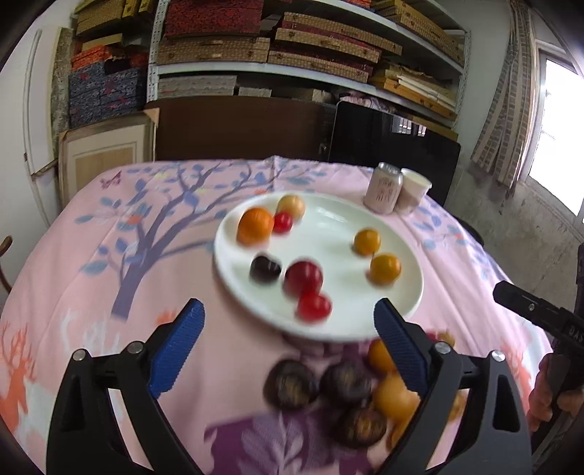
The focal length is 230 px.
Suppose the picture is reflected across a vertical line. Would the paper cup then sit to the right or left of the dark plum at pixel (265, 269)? Left
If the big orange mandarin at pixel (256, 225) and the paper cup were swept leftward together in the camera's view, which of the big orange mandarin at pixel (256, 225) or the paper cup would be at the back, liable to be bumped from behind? The paper cup
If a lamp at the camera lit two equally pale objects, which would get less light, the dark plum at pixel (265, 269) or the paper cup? The paper cup
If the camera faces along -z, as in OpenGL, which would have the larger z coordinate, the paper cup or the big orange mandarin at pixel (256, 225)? The big orange mandarin
